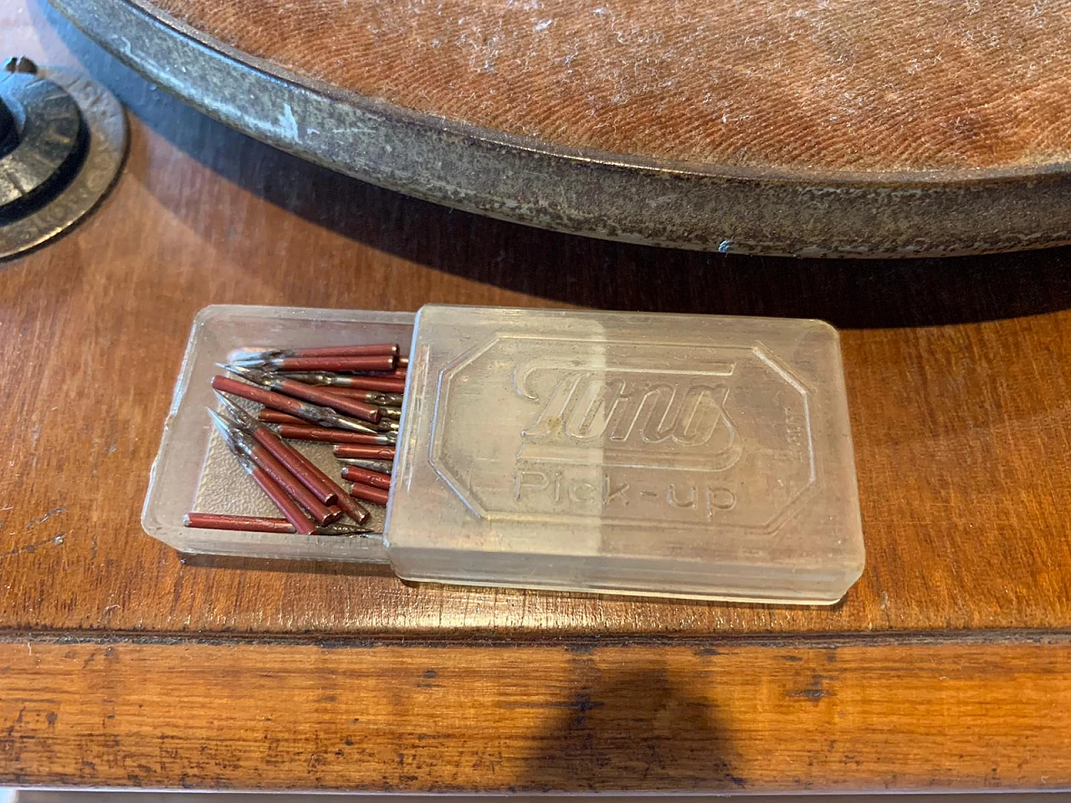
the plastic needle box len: 62mm
